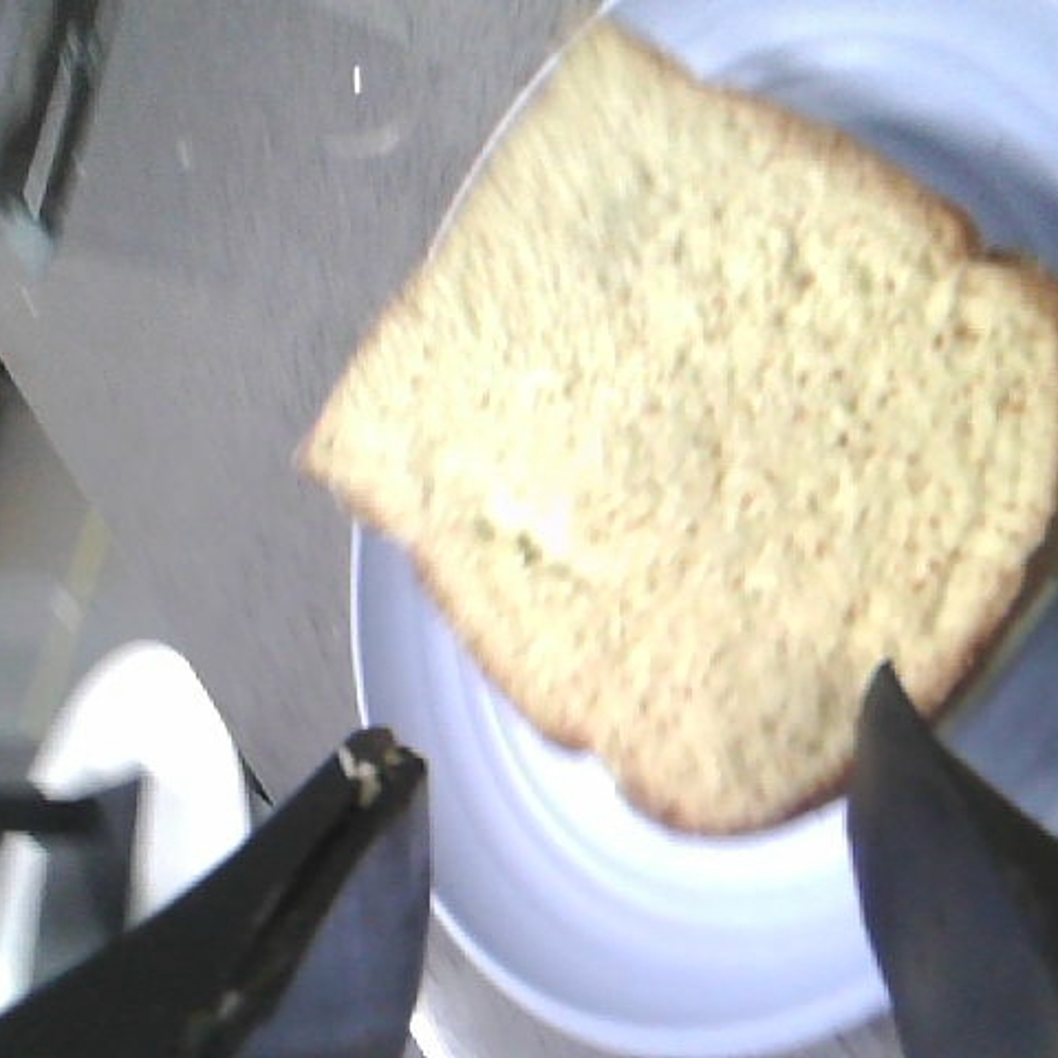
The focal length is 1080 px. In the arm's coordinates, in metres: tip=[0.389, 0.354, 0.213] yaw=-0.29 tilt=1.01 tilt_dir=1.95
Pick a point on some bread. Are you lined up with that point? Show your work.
Bread: at (710, 424)
Spot straight below the gripper: (842, 819)
Gap right in the image ≈ -0.013 m
Gap up in the image ≈ 0.059 m
Image right, in the arm's axes = (cos(yaw), sin(yaw)) = (cos(-0.29), sin(-0.29)) = (0.958, -0.286)
Image up, in the arm's axes = (-sin(yaw), cos(yaw)) = (0.286, 0.958)
Move = gap right * image right + gap up * image up = -0.013 * (0.958, -0.286) + 0.059 * (0.286, 0.958) = (0.004, 0.060) m
New position = tip + move = (0.389, 0.354) + (0.004, 0.060) = (0.393, 0.414) m
Distance to move = sqrt(0.004^2 + 0.060^2) = 0.060 m
Lined up (within 0.02 m)? 0.060 >= 0.02, so no
